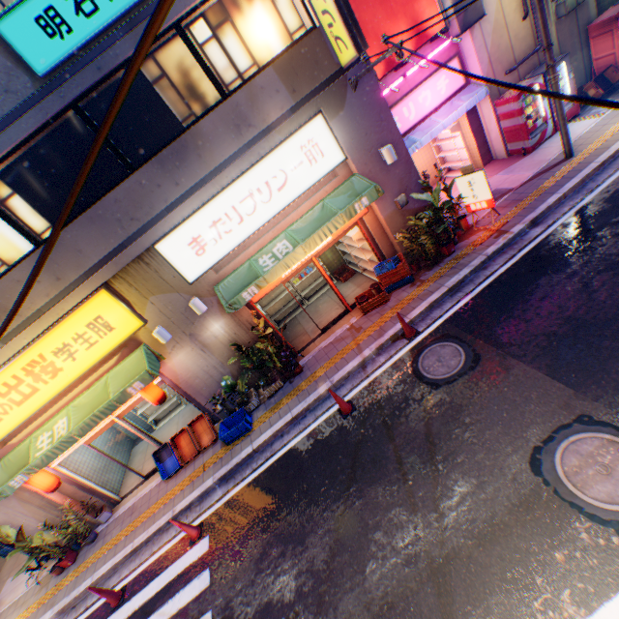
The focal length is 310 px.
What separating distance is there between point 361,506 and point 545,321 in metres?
5.21

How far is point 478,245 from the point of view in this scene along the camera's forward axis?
29.7 feet

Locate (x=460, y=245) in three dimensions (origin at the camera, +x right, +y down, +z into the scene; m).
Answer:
(4.68, -1.99, 9.57)

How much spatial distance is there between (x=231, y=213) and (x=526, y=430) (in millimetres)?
7797

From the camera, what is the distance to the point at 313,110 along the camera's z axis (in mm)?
7738

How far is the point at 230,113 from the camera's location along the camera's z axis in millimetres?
7238

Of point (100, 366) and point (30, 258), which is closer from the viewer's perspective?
point (30, 258)

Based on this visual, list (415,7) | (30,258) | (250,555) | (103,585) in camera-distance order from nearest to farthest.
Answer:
(250,555) → (30,258) → (103,585) → (415,7)

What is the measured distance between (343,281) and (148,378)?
753 centimetres

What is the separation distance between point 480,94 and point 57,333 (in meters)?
14.9

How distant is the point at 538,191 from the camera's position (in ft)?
30.4

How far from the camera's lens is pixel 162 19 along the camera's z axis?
1.17m

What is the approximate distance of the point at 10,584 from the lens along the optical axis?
10438 mm

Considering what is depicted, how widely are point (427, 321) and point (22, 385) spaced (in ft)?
35.0

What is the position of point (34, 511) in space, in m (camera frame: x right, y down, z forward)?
(-8.07, 5.91, 9.08)

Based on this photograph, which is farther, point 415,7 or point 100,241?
point 415,7

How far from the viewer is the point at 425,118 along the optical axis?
11.0m

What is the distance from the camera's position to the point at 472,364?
6.61 m

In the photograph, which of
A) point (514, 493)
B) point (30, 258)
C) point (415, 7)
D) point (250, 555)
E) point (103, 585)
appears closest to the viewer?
point (514, 493)

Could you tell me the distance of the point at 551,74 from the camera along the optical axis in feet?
27.7

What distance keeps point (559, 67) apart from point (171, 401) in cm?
1844

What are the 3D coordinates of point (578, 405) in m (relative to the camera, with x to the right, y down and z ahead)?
(4.32, 1.54, 4.96)

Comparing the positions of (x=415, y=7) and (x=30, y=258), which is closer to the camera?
(x=30, y=258)
